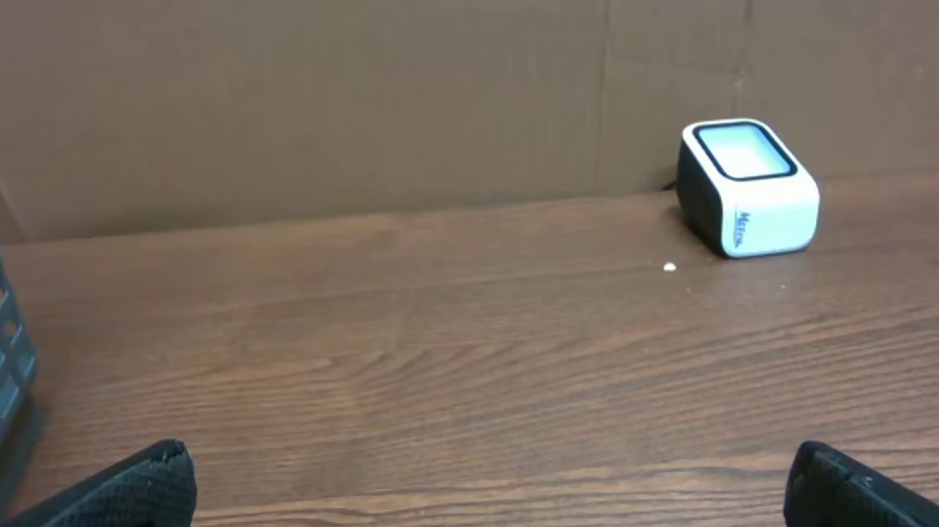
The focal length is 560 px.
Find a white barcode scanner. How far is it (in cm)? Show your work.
Pixel: (746, 187)
Opposite edges: (677, 188), (817, 188)
Apparent size = 817 - 677 = 140 px
Real size ~ 12.0 cm
Depth = focal length * real size / apparent size = 560 * 12.0 / 140 = 48.0 cm
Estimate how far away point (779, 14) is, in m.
0.55
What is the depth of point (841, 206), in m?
0.57
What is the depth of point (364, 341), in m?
0.42
